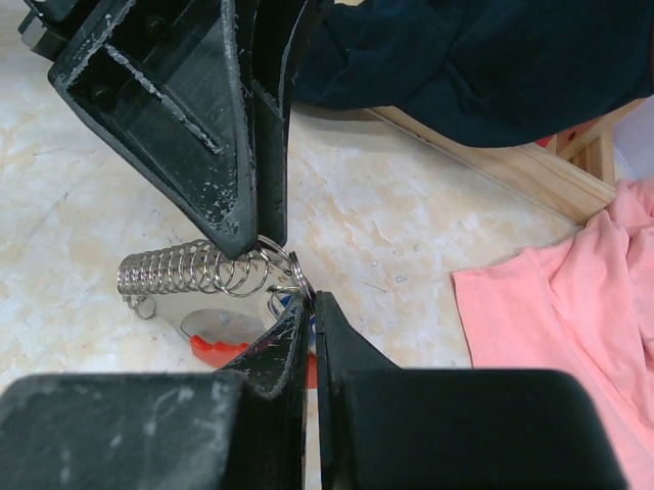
the surface at 280,246 depth value:
15.5 cm
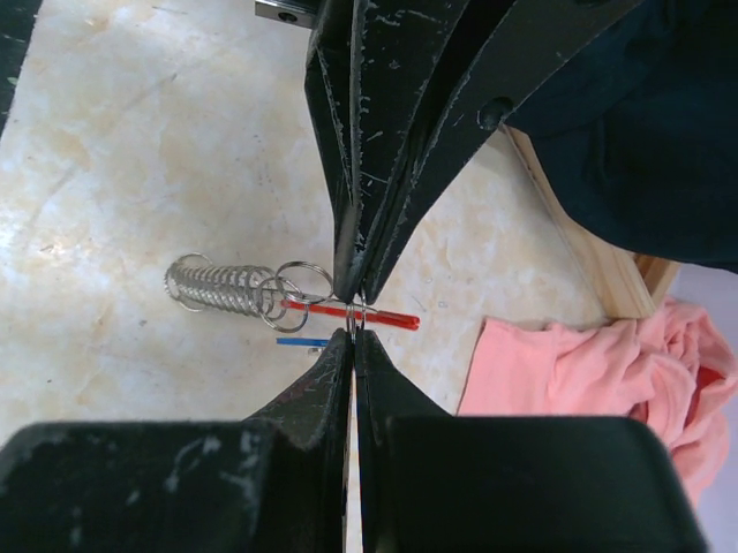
the surface at 185,180 depth value:
27.7 cm
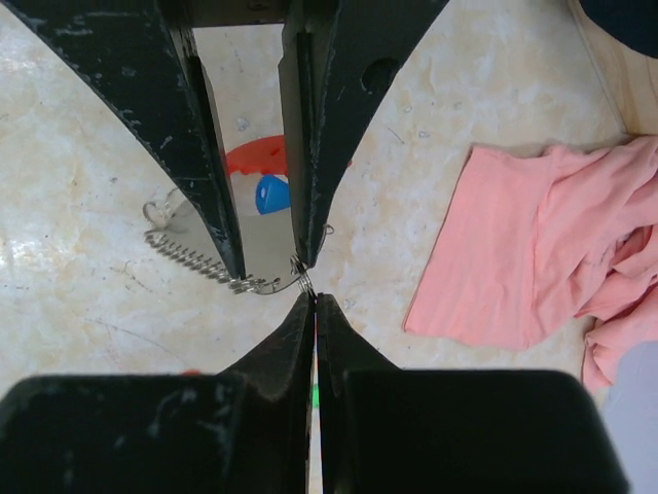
the surface at 396,319 depth value:
37.6 cm
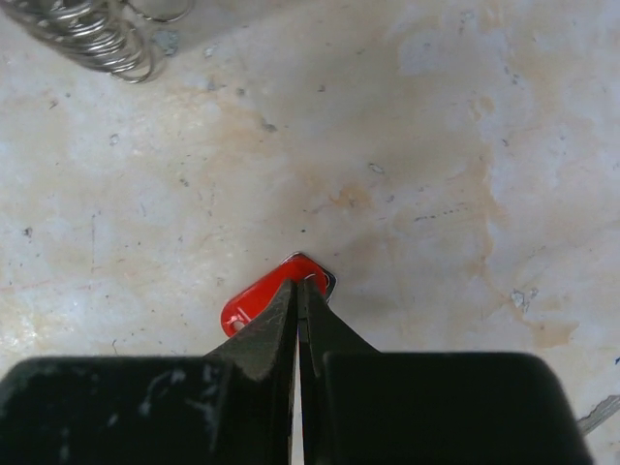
the surface at 261,65 depth value:
13.0 cm
